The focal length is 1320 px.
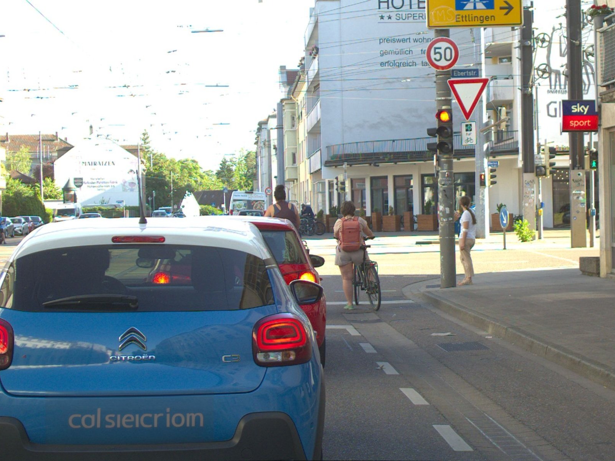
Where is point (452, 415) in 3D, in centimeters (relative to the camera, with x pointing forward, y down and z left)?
(994, 139, -109)

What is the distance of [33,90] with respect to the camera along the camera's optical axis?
1612 inches

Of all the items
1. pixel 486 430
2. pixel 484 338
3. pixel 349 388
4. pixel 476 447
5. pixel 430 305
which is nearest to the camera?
pixel 476 447

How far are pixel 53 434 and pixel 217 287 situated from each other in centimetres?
95

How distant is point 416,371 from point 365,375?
1.93ft

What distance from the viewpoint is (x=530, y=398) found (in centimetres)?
1052

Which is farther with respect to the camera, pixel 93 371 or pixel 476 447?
pixel 476 447

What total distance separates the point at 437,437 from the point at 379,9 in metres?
66.3

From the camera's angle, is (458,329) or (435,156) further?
(435,156)

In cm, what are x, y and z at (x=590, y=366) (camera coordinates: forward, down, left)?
(1170, 121, -252)

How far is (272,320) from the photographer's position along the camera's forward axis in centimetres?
581

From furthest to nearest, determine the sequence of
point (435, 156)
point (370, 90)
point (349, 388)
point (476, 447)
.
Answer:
point (370, 90)
point (435, 156)
point (349, 388)
point (476, 447)

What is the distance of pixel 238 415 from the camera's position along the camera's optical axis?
5566 mm

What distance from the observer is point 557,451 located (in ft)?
27.9

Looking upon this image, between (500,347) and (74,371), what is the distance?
941cm

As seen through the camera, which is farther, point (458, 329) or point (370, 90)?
point (370, 90)

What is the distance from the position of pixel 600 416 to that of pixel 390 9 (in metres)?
65.7

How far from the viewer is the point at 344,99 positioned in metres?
74.0

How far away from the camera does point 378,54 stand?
2906 inches

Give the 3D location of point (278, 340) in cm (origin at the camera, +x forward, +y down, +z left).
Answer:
(567, 47, 12)

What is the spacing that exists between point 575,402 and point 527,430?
1315mm

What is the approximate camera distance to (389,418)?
382 inches

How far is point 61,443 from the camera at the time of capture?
553 centimetres
